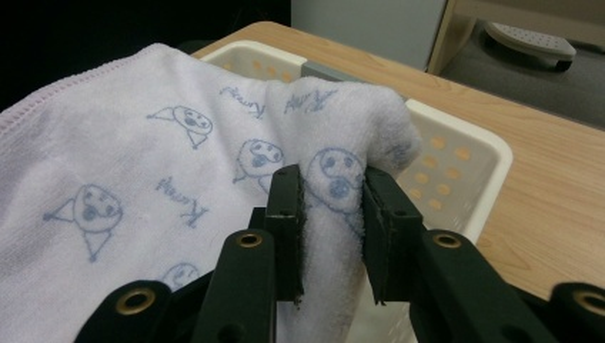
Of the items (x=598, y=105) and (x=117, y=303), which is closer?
(x=117, y=303)

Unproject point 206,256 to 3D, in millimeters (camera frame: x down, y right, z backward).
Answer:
(29, -32, -105)

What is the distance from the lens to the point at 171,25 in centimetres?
101.2

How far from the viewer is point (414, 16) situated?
3.830 feet

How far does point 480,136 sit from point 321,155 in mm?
119

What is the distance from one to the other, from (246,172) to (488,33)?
5.999ft

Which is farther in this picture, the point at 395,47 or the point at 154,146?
the point at 395,47

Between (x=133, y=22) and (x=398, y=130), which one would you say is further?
(x=133, y=22)

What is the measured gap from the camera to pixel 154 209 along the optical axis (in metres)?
0.119

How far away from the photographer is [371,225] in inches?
3.33

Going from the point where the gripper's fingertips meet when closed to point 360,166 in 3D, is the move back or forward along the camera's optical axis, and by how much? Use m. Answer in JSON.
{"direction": "back", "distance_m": 0.019}

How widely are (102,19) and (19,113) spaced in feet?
3.022

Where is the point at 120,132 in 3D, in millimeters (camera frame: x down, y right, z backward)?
(-16, -76, -129)

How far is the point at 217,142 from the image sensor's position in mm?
138

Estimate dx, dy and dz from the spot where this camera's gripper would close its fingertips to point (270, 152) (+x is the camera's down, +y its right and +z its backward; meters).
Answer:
(-0.014, -0.021, -0.012)

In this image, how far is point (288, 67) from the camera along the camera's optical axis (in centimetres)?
22.8

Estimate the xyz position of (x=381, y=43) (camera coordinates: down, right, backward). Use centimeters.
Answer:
(-53.4, 33.4, -129.5)

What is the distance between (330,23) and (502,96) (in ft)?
2.579

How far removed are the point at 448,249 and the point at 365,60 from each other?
35.4 cm

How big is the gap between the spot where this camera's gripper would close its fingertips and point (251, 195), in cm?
2.9

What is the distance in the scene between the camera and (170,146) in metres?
0.133

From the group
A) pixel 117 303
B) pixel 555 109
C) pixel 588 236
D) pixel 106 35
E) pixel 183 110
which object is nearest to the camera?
pixel 117 303

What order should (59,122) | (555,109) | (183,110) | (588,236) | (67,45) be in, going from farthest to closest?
1. (555,109)
2. (67,45)
3. (588,236)
4. (183,110)
5. (59,122)

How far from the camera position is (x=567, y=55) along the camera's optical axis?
1.338 metres

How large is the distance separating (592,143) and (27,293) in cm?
40.1

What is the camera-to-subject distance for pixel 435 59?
124.8 centimetres

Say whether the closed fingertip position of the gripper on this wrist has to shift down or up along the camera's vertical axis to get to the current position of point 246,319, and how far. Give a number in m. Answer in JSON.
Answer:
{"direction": "down", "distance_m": 0.017}
